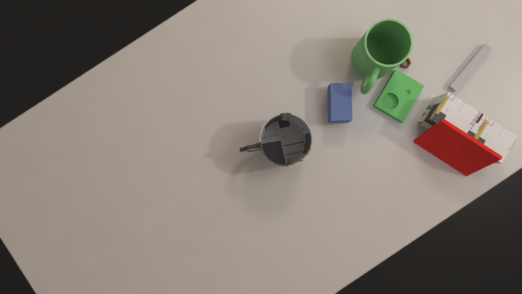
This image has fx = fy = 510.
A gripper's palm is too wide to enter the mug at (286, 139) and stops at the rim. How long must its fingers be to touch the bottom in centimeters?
Approx. 7.7 cm
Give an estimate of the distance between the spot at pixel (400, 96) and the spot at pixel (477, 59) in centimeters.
Approx. 14.1 cm
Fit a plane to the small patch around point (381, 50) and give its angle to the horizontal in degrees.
Approx. 0 deg
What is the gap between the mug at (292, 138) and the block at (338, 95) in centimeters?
Approx. 4.0 cm
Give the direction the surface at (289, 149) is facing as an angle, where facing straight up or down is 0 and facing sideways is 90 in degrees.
Approx. 0 deg
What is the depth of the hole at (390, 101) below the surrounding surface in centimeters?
Approx. 0.8 cm
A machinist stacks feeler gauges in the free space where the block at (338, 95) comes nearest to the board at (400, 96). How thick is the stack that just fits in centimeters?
Approx. 4.1 cm
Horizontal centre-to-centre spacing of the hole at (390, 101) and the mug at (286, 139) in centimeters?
Approx. 18.5 cm
